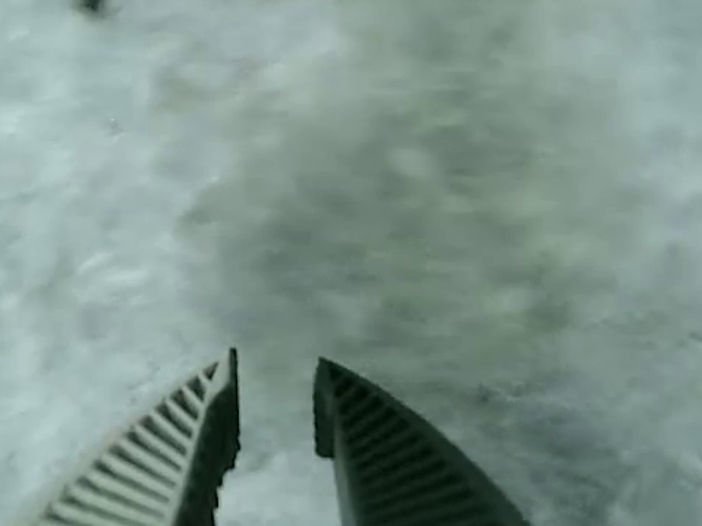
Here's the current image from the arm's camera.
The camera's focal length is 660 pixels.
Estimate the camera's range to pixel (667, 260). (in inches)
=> ~5.2 inches
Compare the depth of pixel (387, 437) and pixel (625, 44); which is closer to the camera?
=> pixel (387, 437)
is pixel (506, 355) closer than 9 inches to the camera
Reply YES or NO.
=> YES
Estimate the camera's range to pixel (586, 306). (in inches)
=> ~5.2 inches
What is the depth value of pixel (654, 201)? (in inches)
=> ~5.2 inches
